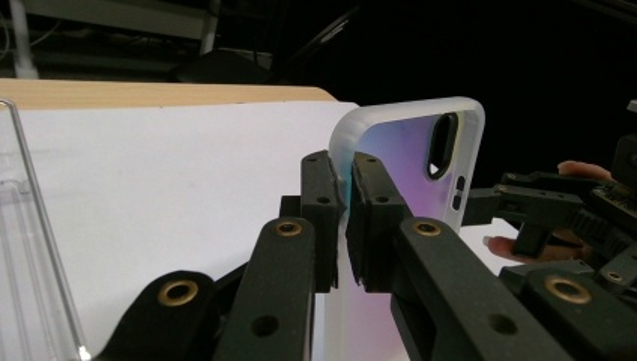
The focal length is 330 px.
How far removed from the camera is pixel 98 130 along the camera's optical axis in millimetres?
337

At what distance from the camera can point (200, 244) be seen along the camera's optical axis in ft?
0.918

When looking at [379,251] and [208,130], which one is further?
[208,130]

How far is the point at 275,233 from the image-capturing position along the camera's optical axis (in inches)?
2.89

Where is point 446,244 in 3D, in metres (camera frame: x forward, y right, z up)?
(0.067, 0.026, -0.013)

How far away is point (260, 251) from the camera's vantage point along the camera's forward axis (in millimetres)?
67

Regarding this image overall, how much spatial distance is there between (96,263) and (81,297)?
26 millimetres

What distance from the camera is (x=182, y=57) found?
194.9cm

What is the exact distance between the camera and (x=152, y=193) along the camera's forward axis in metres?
0.301

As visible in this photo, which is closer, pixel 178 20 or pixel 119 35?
pixel 178 20

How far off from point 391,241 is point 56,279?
0.241 metres

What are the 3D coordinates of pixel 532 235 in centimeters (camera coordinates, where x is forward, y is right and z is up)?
(24.3, 16.1, -4.1)

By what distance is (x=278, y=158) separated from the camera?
421 millimetres

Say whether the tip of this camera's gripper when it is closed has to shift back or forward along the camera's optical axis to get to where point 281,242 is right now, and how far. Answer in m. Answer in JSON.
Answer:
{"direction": "back", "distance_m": 0.041}

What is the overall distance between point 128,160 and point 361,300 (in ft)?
0.937

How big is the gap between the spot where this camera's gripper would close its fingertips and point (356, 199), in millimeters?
18

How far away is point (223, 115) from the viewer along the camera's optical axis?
0.450 m

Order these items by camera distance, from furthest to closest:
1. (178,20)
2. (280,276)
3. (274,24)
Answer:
(274,24)
(178,20)
(280,276)

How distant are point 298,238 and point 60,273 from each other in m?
0.226

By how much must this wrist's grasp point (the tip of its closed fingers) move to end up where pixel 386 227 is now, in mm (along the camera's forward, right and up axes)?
(-31, 7, -10)

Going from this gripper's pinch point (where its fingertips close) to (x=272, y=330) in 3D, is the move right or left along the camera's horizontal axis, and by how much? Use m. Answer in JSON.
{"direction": "left", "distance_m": 0.017}

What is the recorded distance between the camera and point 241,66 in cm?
111.4

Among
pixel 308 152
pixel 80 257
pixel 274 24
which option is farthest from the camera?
pixel 274 24

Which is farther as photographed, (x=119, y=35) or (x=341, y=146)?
(x=119, y=35)

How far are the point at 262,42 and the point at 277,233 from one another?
98.99 inches

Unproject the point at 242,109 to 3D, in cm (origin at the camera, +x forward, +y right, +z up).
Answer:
(48.2, -11.1, 10.6)

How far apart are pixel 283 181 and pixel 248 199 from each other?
0.058m
